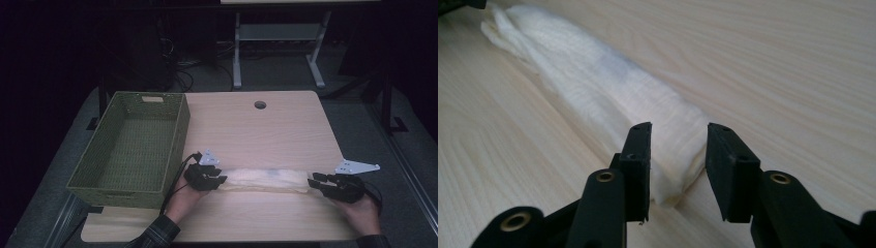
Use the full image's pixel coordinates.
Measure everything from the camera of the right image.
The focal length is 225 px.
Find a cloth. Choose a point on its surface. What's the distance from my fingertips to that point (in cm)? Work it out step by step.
Where the fingertips would meet: pixel (674, 141), depth ≈ 11.2 cm
Cloth: pixel (608, 87), depth ≈ 18.2 cm
Ahead = object depth − fingertip depth = 18.2 − 11.2 = 7.0 cm
Right of the fingertips ≈ -4.7 cm
Down from the fingertips ≈ -3.9 cm
Straight-line distance = √(ahead² + right² + down²) = √(7.0² + (-4.7)² + (-3.9)²) = 9.3 cm
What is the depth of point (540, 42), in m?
0.225
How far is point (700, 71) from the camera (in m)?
0.202
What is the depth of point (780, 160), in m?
0.148
